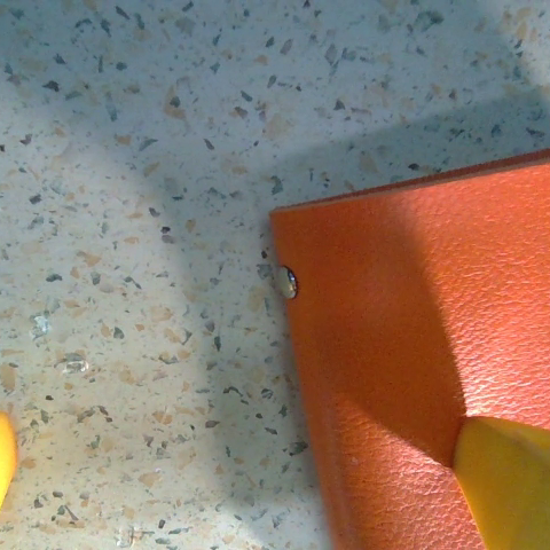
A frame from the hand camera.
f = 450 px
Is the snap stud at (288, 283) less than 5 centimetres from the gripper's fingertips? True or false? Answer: true
